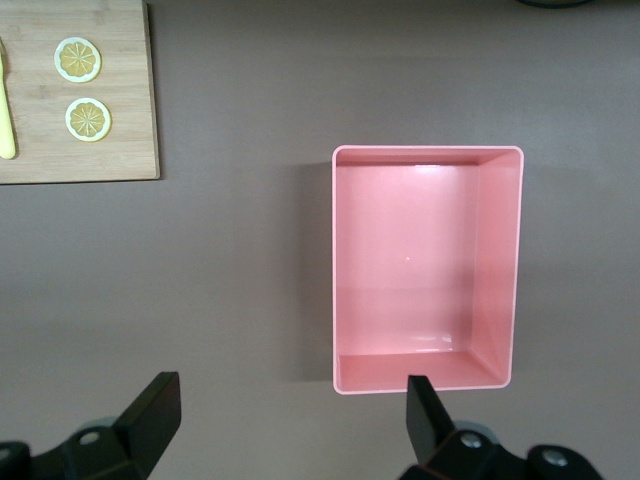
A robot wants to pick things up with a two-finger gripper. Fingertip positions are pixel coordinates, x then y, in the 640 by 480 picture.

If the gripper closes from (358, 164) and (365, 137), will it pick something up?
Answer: Yes

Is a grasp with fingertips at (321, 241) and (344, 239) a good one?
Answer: No

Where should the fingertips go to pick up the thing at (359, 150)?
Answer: [[367, 133], [379, 169]]

